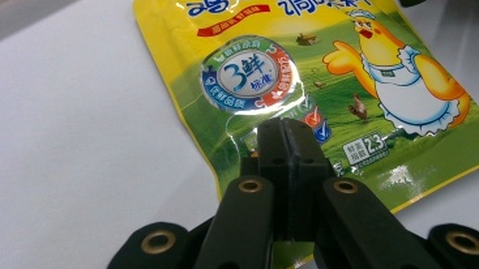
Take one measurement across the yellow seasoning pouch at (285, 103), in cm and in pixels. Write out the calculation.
Actual size ≈ 14.0 cm
Opposite edges: (174, 103), (474, 103)
Size in pixels = 474 − 174 = 300 px
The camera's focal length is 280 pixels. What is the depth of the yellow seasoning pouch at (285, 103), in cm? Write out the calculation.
Distance = focal length × actual size / size in pixels = 280 × 14.0 / 300 = 13.1 cm
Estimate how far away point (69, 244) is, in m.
0.099
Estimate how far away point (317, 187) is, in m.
0.078
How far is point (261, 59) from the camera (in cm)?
12.5
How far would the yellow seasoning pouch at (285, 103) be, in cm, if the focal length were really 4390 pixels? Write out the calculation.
Distance = focal length × actual size / size in pixels = 4390 × 14.0 / 300 = 204.9 cm
